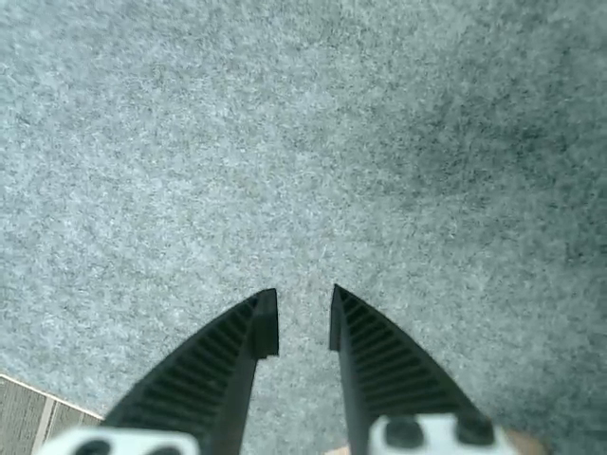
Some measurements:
The actual distance between the spot at pixel 590,22 and the spot at pixel 524,418 is close to 202 millimeters.
The wooden strip at 28,403 lies at roughly 275 millimeters from the camera.
The direct distance between the spot at pixel 587,38 and the wooden strip at 28,403 works out to 375 millimeters.
